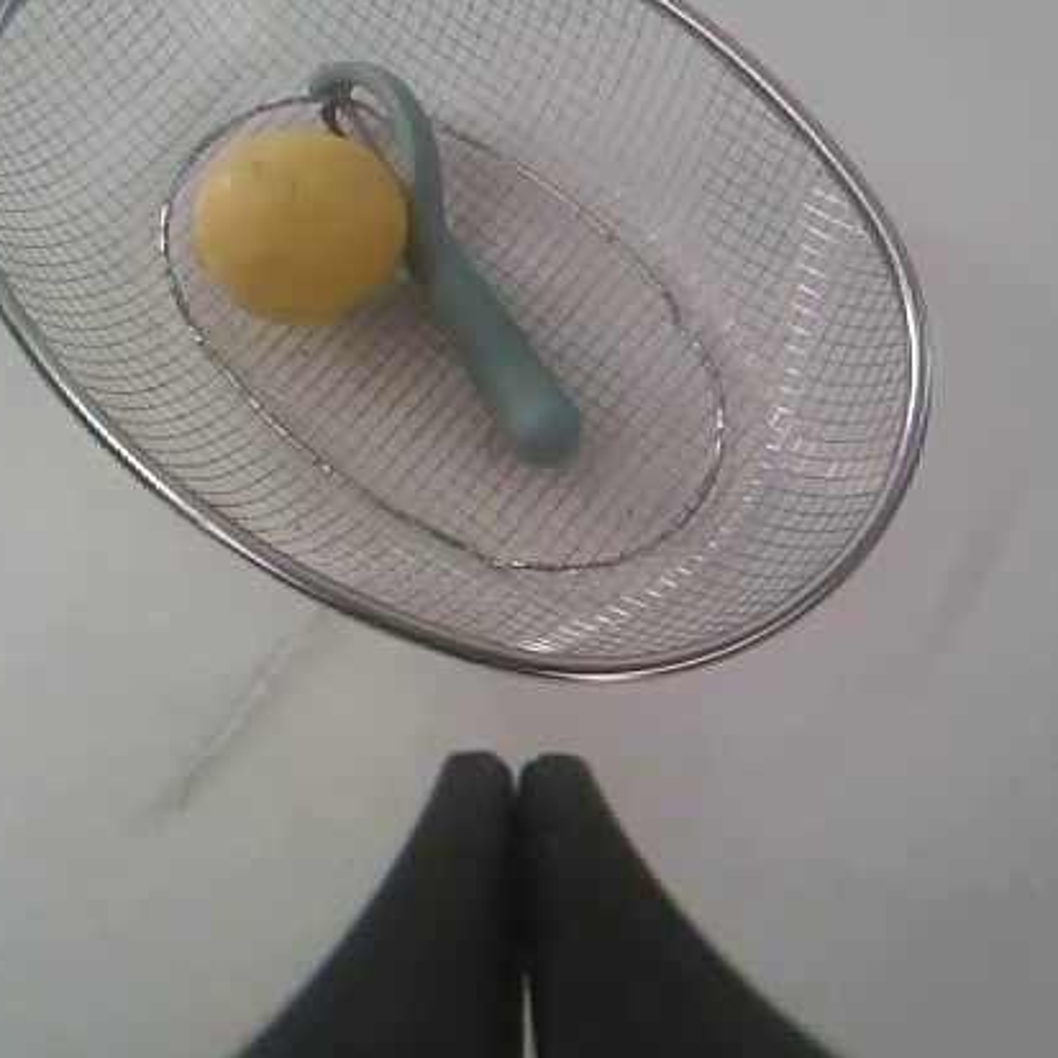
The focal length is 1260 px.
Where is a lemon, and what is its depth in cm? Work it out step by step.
Pixel: (301, 211)
Edges: (195, 227), (406, 227)
Size in the image = 406 - 195 = 211 px
Actual size ≈ 6.0 cm
Depth = focal length × actual size / size in the image = 1260 × 6.0 / 211 = 35.8 cm
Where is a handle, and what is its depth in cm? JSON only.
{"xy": [523, 393], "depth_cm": 40.3}
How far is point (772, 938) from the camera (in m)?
0.364
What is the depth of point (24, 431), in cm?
40.3
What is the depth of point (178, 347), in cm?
40.7
